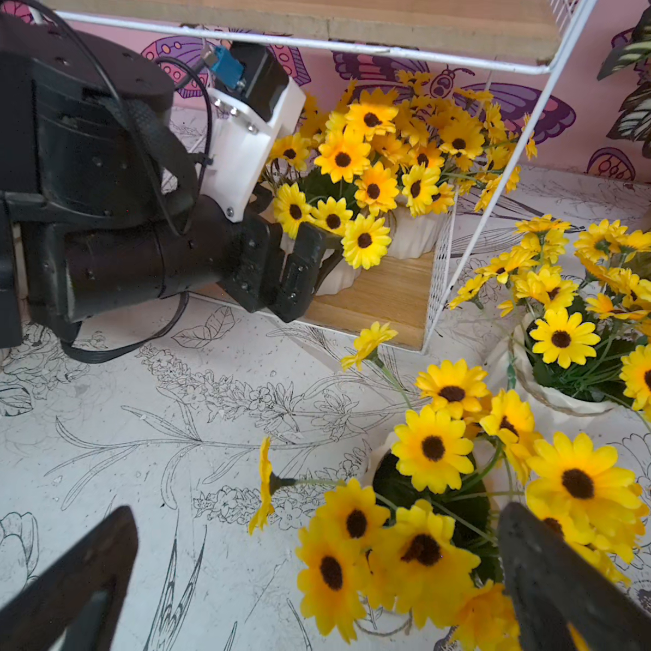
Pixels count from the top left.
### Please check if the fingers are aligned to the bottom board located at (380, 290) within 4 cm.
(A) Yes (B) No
(B)

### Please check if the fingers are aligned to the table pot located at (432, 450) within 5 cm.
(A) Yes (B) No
(B)

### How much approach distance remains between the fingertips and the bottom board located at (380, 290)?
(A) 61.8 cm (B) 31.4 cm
(B)

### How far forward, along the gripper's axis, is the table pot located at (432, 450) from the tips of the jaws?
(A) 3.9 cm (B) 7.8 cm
(B)

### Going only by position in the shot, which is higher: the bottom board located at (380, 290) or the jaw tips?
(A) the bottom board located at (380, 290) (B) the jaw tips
(A)

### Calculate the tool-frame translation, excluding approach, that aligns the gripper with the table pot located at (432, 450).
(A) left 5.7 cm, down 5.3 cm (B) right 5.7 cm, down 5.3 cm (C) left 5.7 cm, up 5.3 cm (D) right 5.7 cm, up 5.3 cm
(B)

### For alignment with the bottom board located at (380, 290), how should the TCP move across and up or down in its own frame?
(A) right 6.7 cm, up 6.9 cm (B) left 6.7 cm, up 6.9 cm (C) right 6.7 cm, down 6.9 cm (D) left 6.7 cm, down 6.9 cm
(C)

